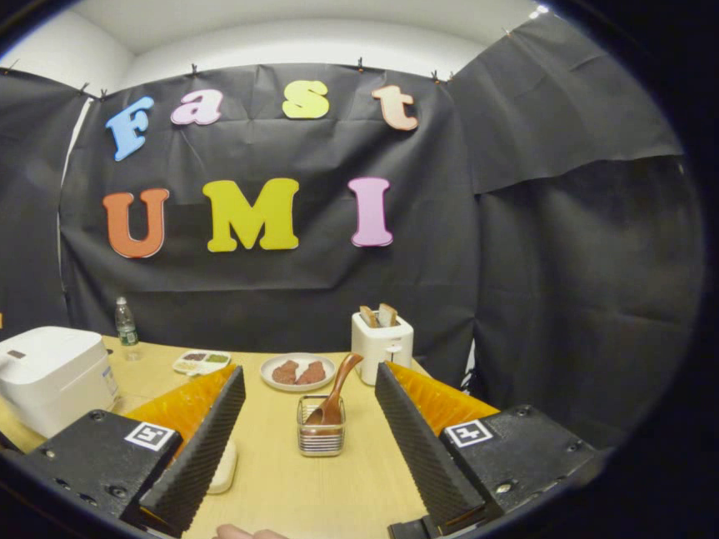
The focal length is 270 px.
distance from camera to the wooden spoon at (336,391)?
Roughly 42.8 cm.
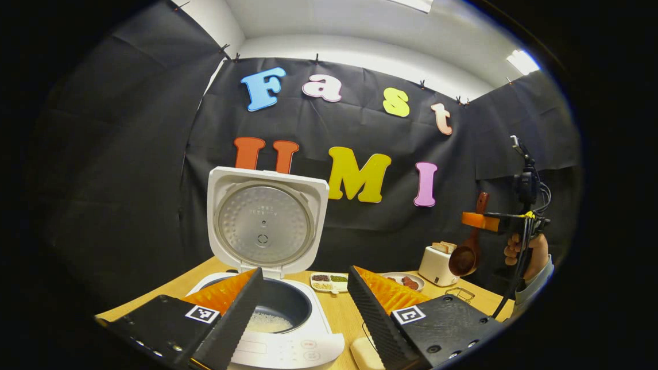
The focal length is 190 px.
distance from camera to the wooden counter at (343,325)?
Roughly 32.5 cm.
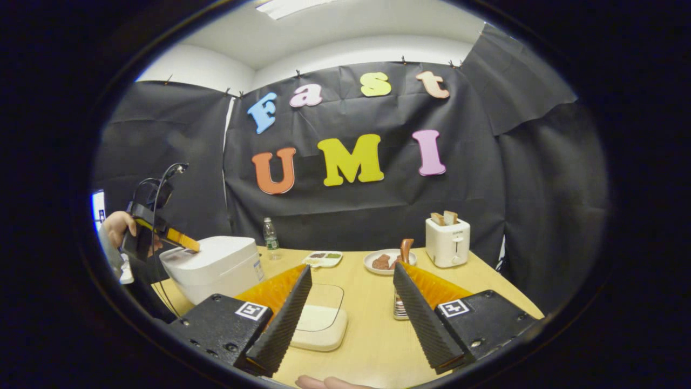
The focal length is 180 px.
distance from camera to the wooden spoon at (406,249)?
Roughly 40.2 cm.
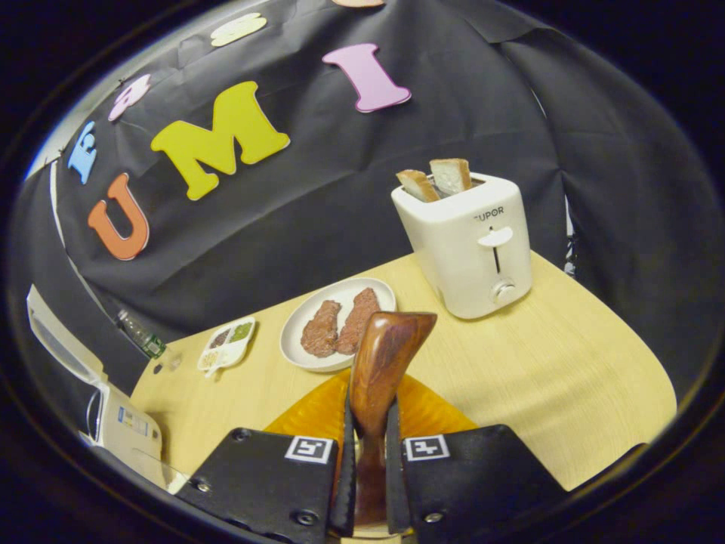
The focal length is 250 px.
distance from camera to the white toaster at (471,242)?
Roughly 22.2 cm.
